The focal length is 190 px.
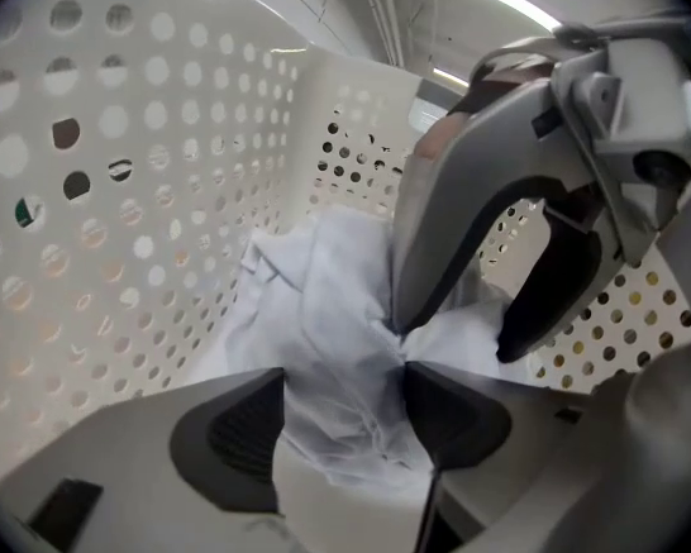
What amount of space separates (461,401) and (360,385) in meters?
0.044

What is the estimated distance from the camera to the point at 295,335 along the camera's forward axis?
8.9 centimetres

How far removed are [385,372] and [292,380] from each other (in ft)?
0.143

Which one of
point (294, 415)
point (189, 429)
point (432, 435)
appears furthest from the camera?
point (294, 415)

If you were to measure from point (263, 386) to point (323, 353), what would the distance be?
0.098 ft

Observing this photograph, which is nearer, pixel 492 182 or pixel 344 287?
pixel 492 182

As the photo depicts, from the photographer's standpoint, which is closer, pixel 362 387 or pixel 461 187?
pixel 461 187

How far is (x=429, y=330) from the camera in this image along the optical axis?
0.319 ft

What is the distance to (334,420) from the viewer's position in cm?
7.9

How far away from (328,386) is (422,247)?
0.238 ft

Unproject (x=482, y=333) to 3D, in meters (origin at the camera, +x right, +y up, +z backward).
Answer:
(0.080, -0.033, -0.096)

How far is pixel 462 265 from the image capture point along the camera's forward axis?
6.4cm

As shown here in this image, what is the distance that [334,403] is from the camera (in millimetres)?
81

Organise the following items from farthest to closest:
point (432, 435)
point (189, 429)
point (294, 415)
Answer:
point (294, 415) → point (432, 435) → point (189, 429)

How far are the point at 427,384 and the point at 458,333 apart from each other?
4.3cm

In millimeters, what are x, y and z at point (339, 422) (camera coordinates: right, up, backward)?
(-2, -70, -79)

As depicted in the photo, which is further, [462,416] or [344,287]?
[344,287]

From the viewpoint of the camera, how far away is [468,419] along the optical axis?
0.048 metres

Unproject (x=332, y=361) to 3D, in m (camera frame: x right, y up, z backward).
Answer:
(-0.006, -0.039, -0.082)

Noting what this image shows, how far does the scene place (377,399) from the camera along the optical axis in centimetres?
8.0

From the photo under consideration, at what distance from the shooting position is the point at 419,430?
0.237 feet

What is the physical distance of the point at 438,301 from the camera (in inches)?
3.79

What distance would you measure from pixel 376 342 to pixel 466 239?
0.194ft
